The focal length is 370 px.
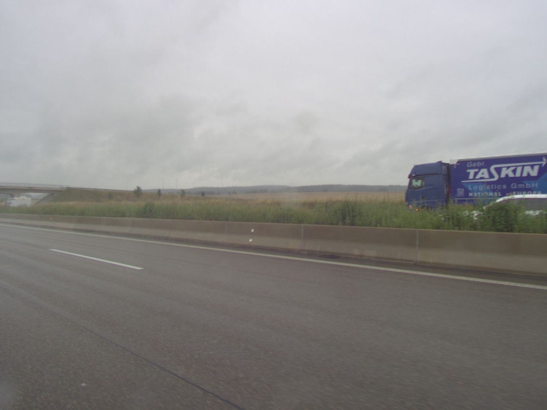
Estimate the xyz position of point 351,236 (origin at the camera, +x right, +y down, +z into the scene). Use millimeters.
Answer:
(2196, 848, 10603)

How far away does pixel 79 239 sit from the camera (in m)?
16.6

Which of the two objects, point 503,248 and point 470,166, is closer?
point 503,248

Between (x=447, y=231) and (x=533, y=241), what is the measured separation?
166cm

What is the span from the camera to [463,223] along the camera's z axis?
375 inches

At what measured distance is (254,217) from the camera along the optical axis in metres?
13.5

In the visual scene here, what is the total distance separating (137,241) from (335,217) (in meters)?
8.87

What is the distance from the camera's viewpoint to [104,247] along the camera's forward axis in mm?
13487

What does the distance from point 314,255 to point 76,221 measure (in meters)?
18.2

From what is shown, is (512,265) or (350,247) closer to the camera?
(512,265)

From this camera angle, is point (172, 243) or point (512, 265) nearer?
point (512, 265)

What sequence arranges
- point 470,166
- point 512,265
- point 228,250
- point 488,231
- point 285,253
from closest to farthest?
point 512,265 < point 488,231 < point 285,253 < point 228,250 < point 470,166

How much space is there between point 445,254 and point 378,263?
1650 mm

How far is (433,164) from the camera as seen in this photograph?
78.9 ft

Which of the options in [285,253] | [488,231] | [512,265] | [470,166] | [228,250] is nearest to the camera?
[512,265]

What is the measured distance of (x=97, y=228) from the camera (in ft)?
69.0

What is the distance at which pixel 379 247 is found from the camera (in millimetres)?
10013

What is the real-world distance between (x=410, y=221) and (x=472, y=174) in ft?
49.2

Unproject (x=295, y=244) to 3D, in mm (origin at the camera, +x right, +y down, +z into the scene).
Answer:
(683, 1206, 11717)

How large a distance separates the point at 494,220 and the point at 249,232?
7.32 metres

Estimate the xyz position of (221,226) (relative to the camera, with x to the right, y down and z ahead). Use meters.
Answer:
(-1.97, 0.78, 14.04)

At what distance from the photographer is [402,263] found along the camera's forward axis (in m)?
9.50

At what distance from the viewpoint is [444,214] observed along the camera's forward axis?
9.88 meters
